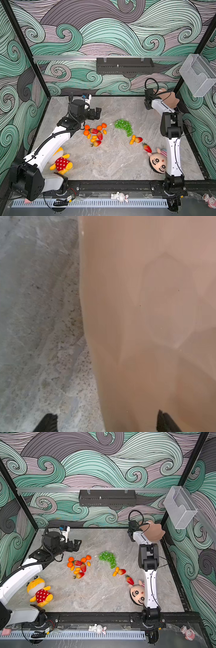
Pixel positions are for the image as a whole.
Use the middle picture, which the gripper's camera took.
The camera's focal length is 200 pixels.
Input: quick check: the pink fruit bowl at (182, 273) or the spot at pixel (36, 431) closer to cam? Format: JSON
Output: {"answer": "spot at pixel (36, 431)"}
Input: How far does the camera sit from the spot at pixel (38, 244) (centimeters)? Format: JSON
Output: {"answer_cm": 12}
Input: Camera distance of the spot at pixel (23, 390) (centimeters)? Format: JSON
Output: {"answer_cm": 12}
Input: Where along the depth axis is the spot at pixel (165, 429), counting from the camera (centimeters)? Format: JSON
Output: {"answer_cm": 9}
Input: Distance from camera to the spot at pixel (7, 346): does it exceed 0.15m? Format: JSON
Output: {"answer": false}
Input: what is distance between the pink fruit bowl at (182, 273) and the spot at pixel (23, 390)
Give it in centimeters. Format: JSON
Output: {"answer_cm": 16}
